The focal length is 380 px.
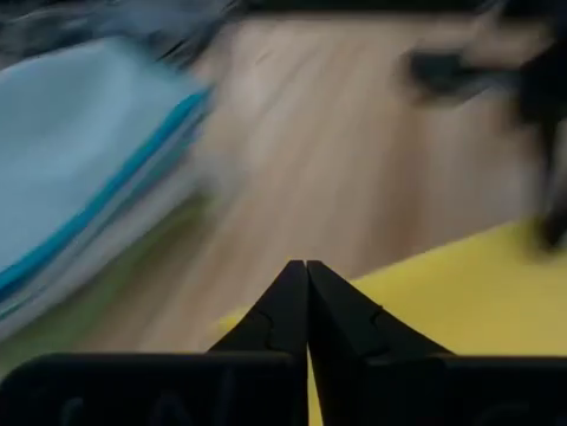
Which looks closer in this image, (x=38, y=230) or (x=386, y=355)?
(x=386, y=355)

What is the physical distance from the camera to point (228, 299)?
0.207m

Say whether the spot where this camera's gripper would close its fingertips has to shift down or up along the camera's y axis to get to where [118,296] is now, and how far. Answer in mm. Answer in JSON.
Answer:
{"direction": "down", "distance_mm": 27}

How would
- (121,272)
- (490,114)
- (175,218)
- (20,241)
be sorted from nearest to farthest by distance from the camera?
(20,241)
(121,272)
(175,218)
(490,114)

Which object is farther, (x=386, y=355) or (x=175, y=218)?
(x=175, y=218)

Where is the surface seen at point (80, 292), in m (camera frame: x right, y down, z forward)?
(-0.106, 0.042, 0.196)

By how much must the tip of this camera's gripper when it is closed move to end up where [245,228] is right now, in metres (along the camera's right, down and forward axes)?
(-0.033, -0.010, 0.133)

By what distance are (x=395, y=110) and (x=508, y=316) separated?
0.625ft

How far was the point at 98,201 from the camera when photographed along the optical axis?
18.7 centimetres

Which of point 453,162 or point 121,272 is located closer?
point 121,272

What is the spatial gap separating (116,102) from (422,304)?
19.8 centimetres

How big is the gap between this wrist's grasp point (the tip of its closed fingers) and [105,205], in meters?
0.128

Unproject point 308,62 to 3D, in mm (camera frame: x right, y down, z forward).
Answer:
(26, -156, 397)

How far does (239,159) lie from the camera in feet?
0.966

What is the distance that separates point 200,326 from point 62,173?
10.5 cm

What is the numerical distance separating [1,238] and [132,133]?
80 mm

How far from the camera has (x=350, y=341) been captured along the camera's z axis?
64 mm

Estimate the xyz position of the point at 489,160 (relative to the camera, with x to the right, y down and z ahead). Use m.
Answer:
(0.140, -0.036, 0.261)

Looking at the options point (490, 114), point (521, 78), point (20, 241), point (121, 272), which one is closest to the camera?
point (20, 241)

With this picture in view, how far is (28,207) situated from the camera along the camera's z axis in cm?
17.8

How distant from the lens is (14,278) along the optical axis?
160 mm

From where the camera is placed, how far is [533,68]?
0.187 metres

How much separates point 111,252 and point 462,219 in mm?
199

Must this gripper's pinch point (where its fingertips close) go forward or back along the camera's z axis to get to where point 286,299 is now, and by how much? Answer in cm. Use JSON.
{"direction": "back", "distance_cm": 3.1}

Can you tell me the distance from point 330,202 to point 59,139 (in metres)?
0.161

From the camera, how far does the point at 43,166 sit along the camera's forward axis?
0.191 metres

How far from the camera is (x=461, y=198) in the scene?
0.240 metres
